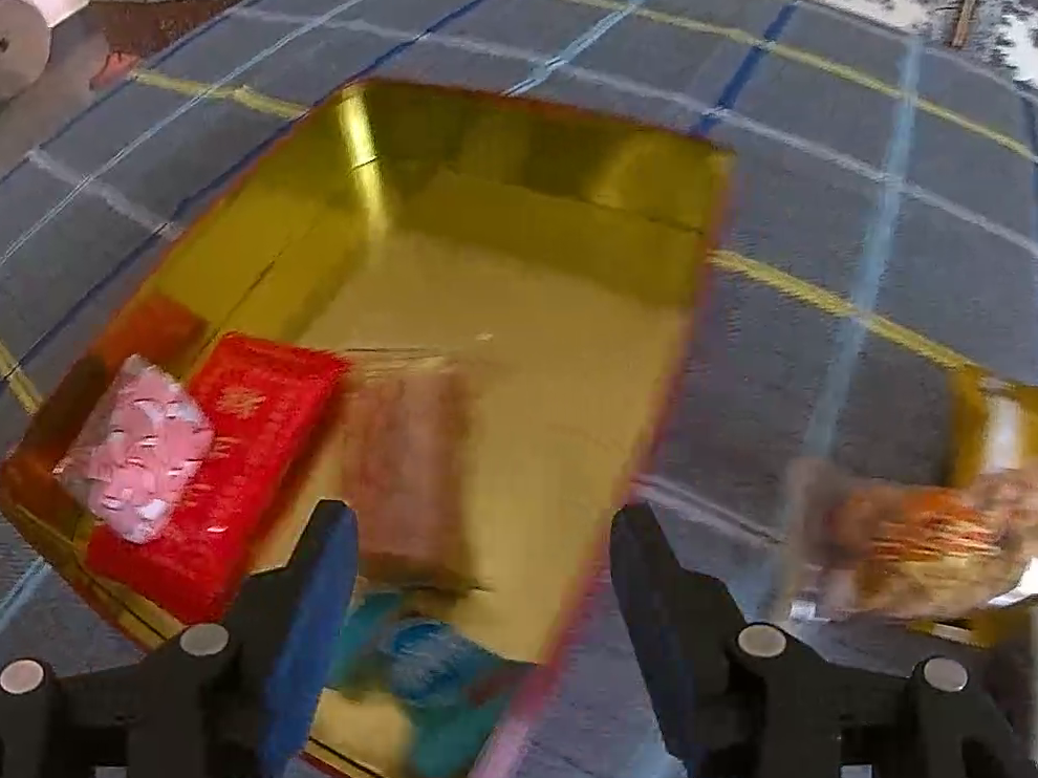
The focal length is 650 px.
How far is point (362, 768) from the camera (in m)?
0.15
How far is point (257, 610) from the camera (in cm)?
8.2
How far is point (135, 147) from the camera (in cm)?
36.1
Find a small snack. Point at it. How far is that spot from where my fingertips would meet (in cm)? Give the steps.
Where the fingertips would meet: pixel (486, 522), depth ≈ 12.9 cm
Small snack: pixel (408, 403), depth ≈ 20.0 cm
Ahead = object depth − fingertip depth = 20.0 − 12.9 = 7.1 cm
Right of the fingertips ≈ -2.4 cm
Down from the fingertips ≈ -1.8 cm
Total distance = √(ahead² + right² + down²) = √(7.1² + (-2.4)² + (-1.8)²) = 7.7 cm
